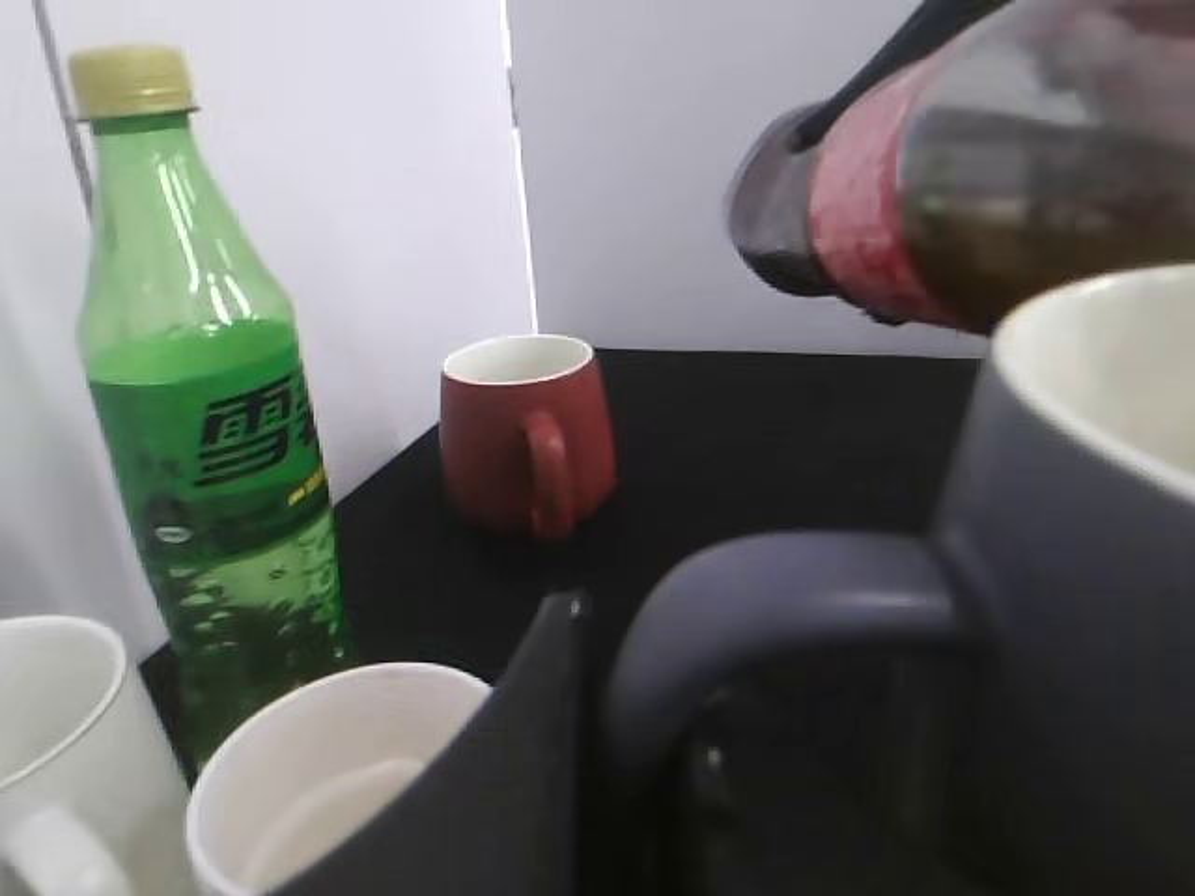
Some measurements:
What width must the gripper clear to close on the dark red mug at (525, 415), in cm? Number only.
8.6
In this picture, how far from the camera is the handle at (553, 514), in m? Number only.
0.421
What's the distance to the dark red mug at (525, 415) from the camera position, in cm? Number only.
42.6
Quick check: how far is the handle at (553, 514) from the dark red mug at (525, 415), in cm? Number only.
4.8
